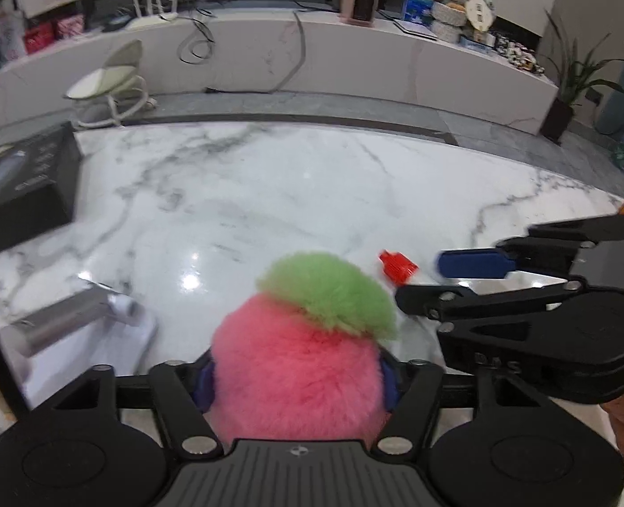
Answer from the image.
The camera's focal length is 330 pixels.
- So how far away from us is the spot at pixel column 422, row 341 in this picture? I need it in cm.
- roughly 18.8 centimetres
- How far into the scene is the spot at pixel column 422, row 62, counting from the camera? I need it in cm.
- roughly 112.2 centimetres
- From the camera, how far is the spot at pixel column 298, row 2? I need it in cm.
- roughly 121.4 centimetres
